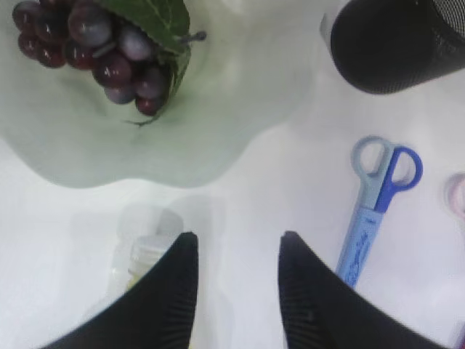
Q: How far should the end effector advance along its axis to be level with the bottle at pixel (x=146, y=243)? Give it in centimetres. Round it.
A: Roughly 8 centimetres.
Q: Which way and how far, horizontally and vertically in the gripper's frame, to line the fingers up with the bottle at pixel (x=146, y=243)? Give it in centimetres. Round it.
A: 5 centimetres left, 5 centimetres down.
